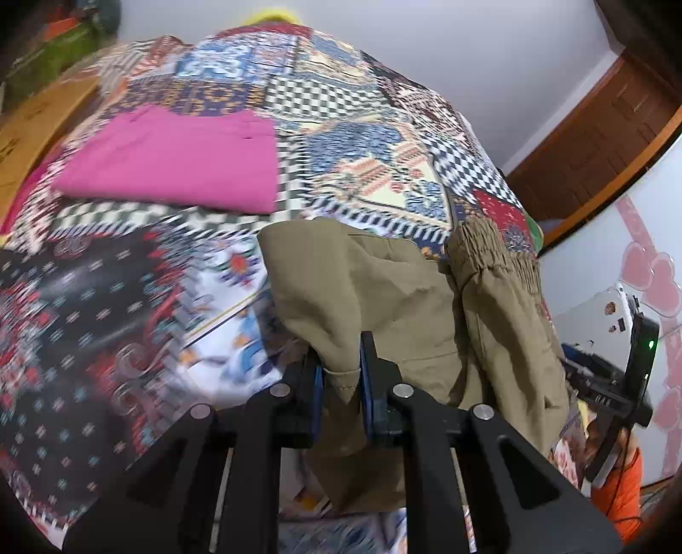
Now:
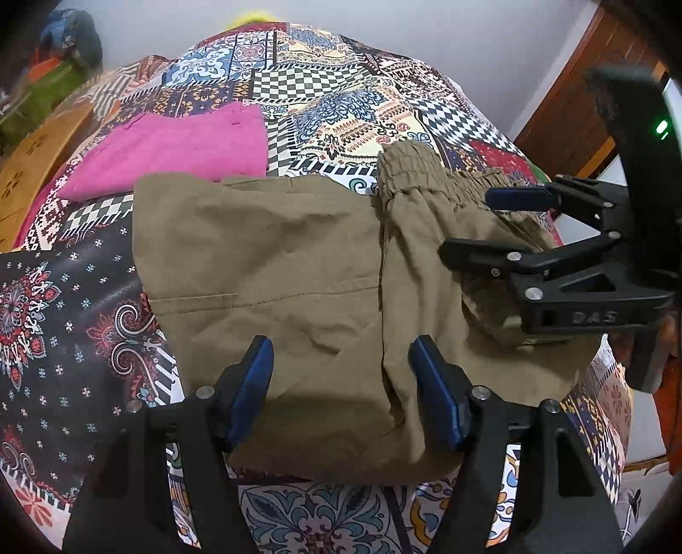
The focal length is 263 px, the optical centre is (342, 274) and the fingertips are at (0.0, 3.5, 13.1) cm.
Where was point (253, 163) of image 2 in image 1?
[263, 191]
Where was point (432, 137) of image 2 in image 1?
[443, 188]
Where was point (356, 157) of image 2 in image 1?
[371, 202]
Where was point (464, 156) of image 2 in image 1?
[469, 210]
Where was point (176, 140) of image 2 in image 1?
[182, 146]
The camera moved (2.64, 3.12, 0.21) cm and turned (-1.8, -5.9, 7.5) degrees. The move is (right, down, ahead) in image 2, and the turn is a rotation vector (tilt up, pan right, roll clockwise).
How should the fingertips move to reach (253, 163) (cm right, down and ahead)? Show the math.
Same point in image 1: (263, 191)
Lens distortion: too large to triangulate
Estimated depth ≈ 22.0 cm
Right of the camera ≈ -8.2 cm
Down from the camera ≈ -10.3 cm
From the fingertips = (right, down, depth) - fingertips = (-8.2, -10.3, 22.0) - (0.0, 3.5, 13.1) = (-8.2, -13.8, 8.9) cm
Would closing now pinch that exact spot? no
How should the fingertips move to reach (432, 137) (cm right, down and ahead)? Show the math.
Same point in image 1: (443, 188)
Lens distortion: too large to triangulate
Estimated depth ≈ 25.1 cm
Right of the camera ≈ 10.1 cm
Down from the camera ≈ -15.3 cm
From the fingertips = (right, down, depth) - fingertips = (10.1, -15.3, 25.1) - (0.0, 3.5, 13.1) = (10.1, -18.8, 12.0) cm
Would closing now pinch that exact spot? no
